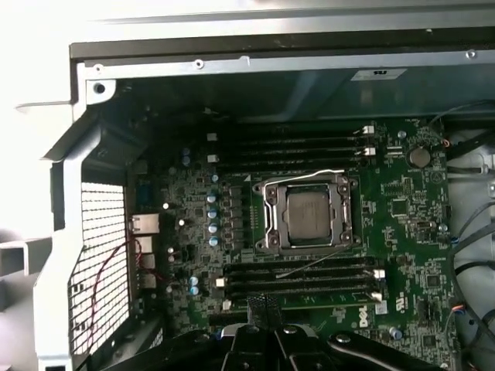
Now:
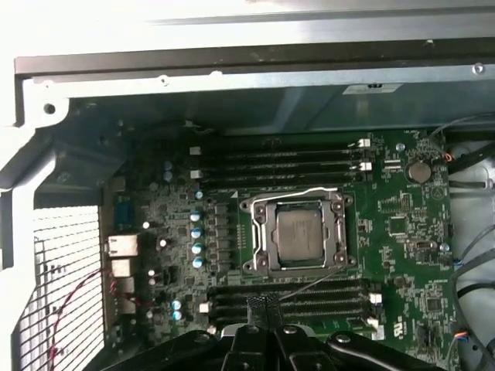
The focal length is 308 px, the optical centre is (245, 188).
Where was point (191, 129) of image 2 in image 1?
[209, 116]
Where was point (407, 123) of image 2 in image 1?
[408, 111]
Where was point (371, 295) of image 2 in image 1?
[375, 271]
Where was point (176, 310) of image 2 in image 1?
[194, 285]
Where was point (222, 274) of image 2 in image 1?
[236, 252]
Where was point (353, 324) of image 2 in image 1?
[359, 297]
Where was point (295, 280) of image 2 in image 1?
[304, 258]
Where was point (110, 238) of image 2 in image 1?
[134, 216]
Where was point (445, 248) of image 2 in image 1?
[444, 228]
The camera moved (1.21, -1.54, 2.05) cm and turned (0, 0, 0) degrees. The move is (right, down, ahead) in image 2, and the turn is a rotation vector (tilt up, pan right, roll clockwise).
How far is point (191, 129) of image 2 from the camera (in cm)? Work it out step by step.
In image 1: (209, 116)
Lens distortion: small
With the camera's turn undone = (209, 116) rotated by (0, 0, 0) degrees = (209, 116)
Parallax in x = 209 − 191 = 18 px
Pixels from centre = 209 − 245 = -36 px
Depth = (focal length × move right − pixels from centre × move ahead) ÷ parallax = (308 × 1.21 − (-36) × 2.05) ÷ 18 = (372.68 − (-73.8)) ÷ 18 = 446.48 ÷ 18 = 24.8 cm
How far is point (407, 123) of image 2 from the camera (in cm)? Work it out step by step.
In image 1: (408, 111)
Lens distortion: small
With the camera's turn undone = (408, 111) rotated by (0, 0, 0) degrees = (408, 111)
Parallax in y = 111 − 123 = -12 px
Pixels from centre = 111 − 188 = -77 px
Depth = (focal length × move down − pixels from centre × move ahead) ÷ parallax = (308 × (-1.54) − (-77) × 2.05) ÷ (-12) = (-474.32 − (-157.85)) ÷ (-12) = -316.47 ÷ (-12) = 26.4 cm
